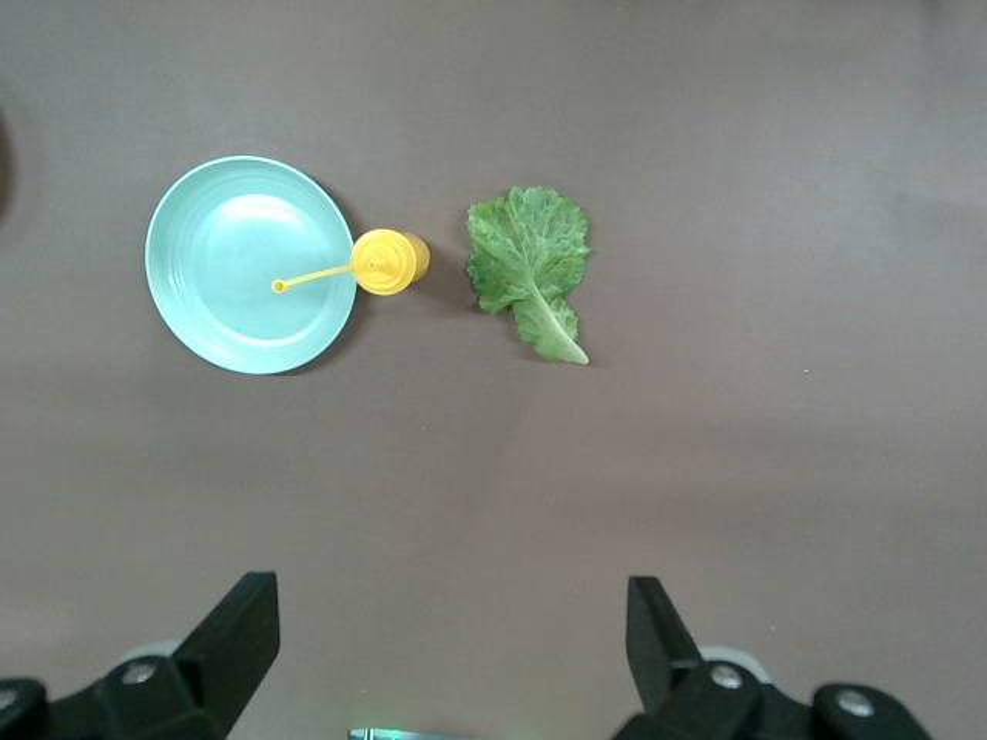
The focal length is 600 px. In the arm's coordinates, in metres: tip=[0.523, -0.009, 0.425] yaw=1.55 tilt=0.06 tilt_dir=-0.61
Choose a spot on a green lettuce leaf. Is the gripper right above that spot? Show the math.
Green lettuce leaf: at (529, 253)
Going straight down, the gripper lands at: (495, 362)
Gap right in the image ≈ 0.033 m
Gap up in the image ≈ 0.104 m
Image right, in the arm's axes = (cos(yaw), sin(yaw)) = (cos(1.55), sin(1.55)) = (0.021, 1.000)
Image up, in the arm's axes = (-sin(yaw), cos(yaw)) = (-1.000, 0.021)
Move = gap right × image right + gap up × image up = 0.033 × (0.021, 1.000) + 0.104 × (-1.000, 0.021) = (-0.103, 0.035) m
Goal = tip + move = (0.523, -0.009) + (-0.103, 0.035) = (0.420, 0.026) m
Length of the move = √((-0.103)² + 0.035²) = 0.109 m
Lined up (within 0.02 m)? 0.109 ≥ 0.02, so no
